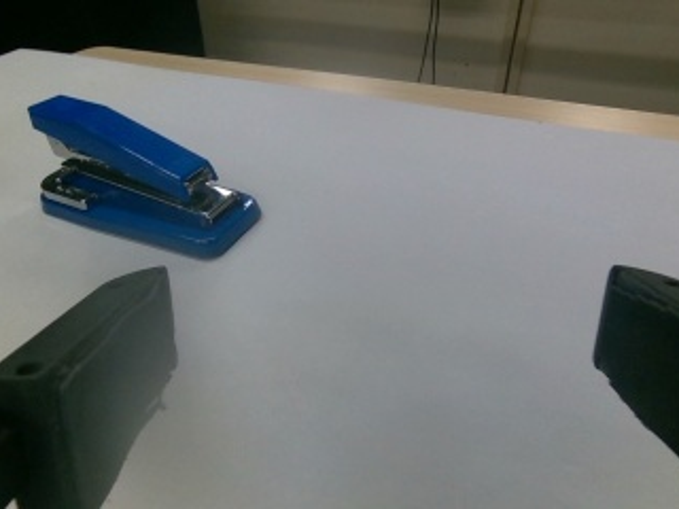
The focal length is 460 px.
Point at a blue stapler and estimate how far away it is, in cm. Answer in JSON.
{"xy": [132, 187], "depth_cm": 24.9}
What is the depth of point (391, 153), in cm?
31.3
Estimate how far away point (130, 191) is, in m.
0.25
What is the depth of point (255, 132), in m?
0.35
